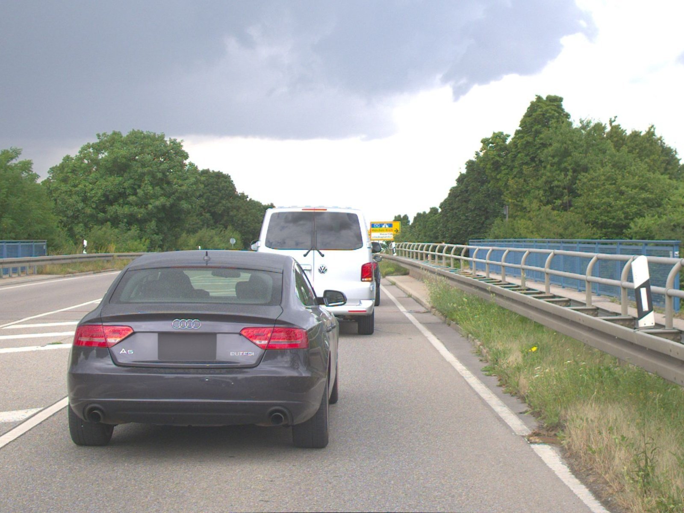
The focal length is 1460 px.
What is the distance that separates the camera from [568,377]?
42.8 feet

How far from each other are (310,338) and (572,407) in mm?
2903

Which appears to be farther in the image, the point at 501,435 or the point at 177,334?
the point at 501,435

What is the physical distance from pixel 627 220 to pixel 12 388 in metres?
44.2

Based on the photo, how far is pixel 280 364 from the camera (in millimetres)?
9473

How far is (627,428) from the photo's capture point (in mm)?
10025

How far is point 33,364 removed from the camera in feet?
55.2

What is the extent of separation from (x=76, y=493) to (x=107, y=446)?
144 cm

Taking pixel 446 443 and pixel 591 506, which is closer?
pixel 591 506

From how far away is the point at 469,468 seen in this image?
383 inches

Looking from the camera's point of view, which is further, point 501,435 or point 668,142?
point 668,142

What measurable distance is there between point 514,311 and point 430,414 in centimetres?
879

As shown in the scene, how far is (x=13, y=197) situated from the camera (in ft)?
181

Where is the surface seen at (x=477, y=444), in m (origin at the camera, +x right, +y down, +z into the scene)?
(1.00, 1.38, 10.83)

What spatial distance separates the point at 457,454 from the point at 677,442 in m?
1.75

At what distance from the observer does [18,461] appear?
389 inches

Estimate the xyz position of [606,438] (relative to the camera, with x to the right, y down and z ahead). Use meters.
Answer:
(1.76, 1.20, 9.75)

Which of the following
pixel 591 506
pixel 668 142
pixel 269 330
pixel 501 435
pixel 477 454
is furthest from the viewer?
pixel 668 142

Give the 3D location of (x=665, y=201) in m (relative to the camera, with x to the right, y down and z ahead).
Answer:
(12.77, -2.15, 57.77)

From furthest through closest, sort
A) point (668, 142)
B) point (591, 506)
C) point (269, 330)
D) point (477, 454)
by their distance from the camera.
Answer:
point (668, 142) → point (477, 454) → point (269, 330) → point (591, 506)

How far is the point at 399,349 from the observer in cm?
1963

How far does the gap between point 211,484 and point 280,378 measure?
2.90 ft

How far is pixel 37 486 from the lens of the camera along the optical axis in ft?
29.2
